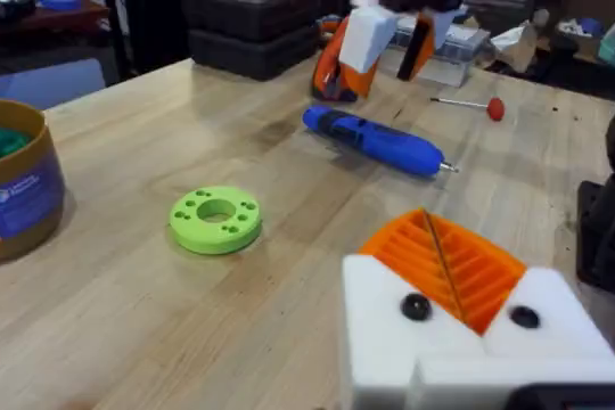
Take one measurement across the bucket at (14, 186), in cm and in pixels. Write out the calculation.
Real span ≈ 14.8 cm
Edges: (13, 101), (13, 257)
Span in the image = 257 − 101 = 156 px
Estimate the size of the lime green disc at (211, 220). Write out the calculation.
Real span ≈ 8.5 cm
Edges: (170, 220), (260, 220)
Span in the image = 260 − 170 = 90 px
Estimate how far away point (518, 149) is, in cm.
62.3
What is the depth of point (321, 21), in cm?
94.1
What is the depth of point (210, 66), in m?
0.77
